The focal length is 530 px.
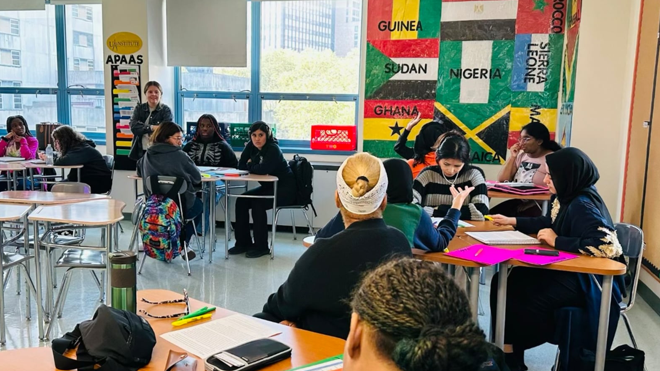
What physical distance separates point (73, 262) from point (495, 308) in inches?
94.2

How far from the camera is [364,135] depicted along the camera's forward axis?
5795 millimetres

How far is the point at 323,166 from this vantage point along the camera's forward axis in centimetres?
595

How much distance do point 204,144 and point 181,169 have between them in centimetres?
147

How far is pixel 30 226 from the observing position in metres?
5.63

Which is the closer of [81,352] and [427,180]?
[81,352]

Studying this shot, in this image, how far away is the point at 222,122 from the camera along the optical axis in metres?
6.49

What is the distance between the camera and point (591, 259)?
235 cm

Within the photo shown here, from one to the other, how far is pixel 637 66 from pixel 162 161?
3851 millimetres

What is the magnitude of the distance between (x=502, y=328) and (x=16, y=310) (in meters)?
3.09

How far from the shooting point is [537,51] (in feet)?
17.2

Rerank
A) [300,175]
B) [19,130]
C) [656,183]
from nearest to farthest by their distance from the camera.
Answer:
[656,183] → [300,175] → [19,130]

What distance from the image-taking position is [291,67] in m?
6.29

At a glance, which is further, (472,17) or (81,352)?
(472,17)

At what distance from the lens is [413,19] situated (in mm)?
5500

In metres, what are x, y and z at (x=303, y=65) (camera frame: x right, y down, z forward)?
(-0.31, -1.43, 6.25)

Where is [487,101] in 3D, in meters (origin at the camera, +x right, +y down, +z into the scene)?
(1.62, -0.86, 5.41)

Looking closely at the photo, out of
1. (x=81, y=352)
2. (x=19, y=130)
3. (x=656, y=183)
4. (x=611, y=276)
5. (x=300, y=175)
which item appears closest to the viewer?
(x=81, y=352)

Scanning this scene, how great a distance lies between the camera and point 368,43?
5662 mm

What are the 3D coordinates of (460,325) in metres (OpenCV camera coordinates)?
(0.19, 0.21, 0.79)

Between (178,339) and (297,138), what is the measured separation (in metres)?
5.02

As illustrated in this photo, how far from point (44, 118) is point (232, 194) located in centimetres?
333
